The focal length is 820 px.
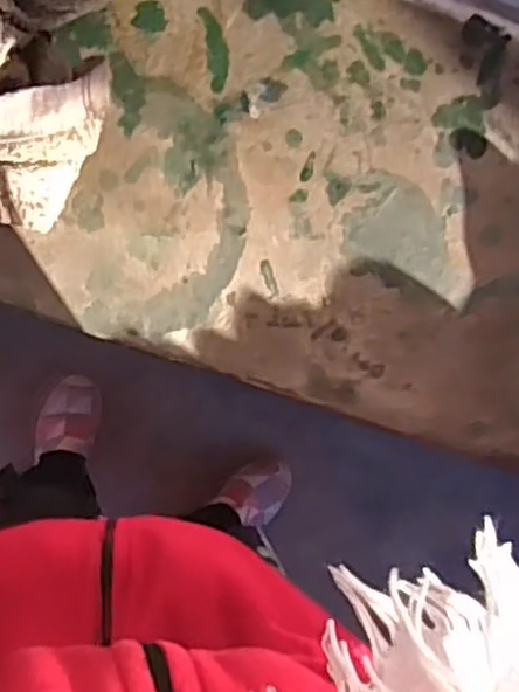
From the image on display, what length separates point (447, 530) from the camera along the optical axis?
135.3 centimetres

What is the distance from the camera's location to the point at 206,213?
0.374 meters

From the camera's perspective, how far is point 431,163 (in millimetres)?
389

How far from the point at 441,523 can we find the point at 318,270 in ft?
3.463

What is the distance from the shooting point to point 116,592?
46.3 centimetres

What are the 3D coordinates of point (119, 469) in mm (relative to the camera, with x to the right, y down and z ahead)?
(-247, 214, 1454)

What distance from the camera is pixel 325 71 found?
0.376 metres

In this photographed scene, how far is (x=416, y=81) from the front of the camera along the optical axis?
0.384 m

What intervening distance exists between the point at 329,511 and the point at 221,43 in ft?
3.582

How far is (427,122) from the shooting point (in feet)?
1.269

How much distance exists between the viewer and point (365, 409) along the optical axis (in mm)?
396

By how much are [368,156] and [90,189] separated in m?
0.131

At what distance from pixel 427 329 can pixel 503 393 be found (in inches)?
1.95

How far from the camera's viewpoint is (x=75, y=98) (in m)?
0.328

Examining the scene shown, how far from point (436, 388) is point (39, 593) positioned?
0.238 m

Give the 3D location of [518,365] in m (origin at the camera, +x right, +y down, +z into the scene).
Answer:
(0.127, 0.008, 0.406)

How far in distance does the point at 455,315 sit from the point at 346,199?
78 millimetres

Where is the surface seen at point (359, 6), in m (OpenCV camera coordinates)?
(0.047, -0.160, 0.375)
